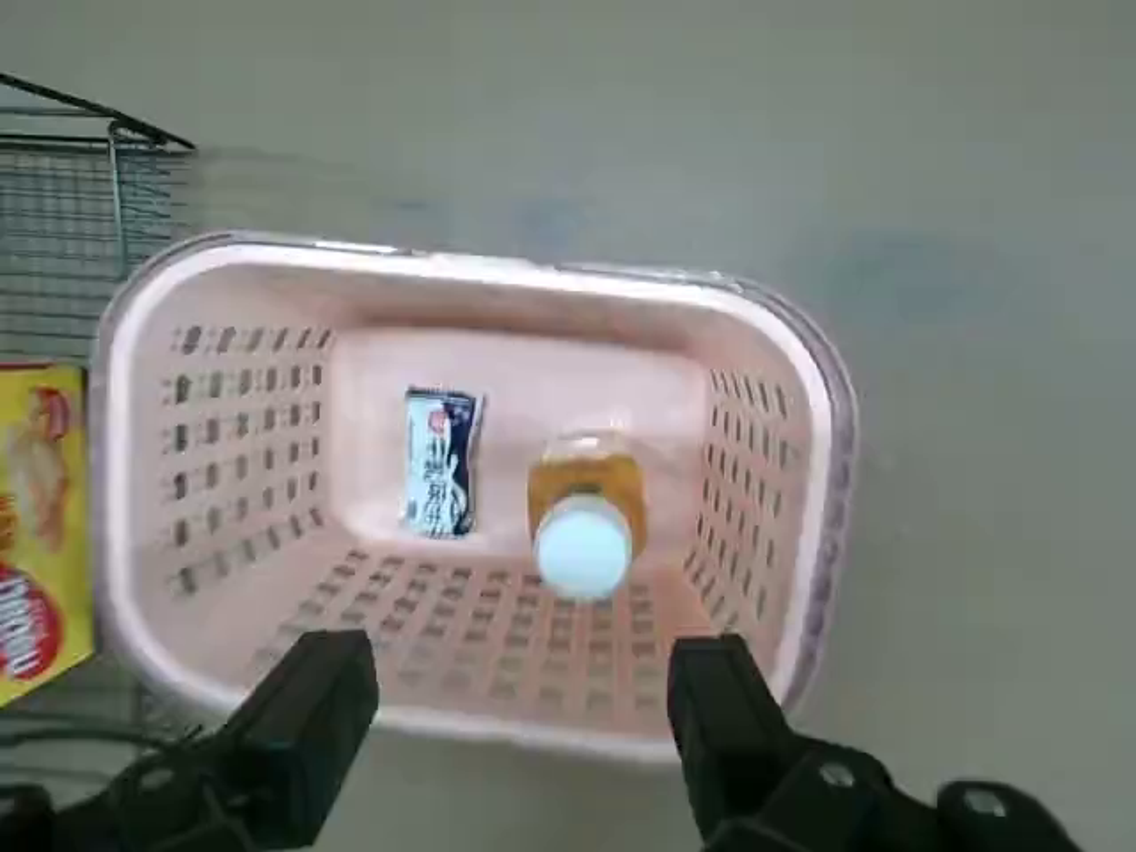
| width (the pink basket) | 20.0 centimeters |
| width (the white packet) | 4.1 centimeters |
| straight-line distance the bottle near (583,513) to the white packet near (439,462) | 16.5 centimeters |
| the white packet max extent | 9.1 centimeters |
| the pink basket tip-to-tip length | 29.6 centimeters |
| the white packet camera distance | 41.8 centimeters |
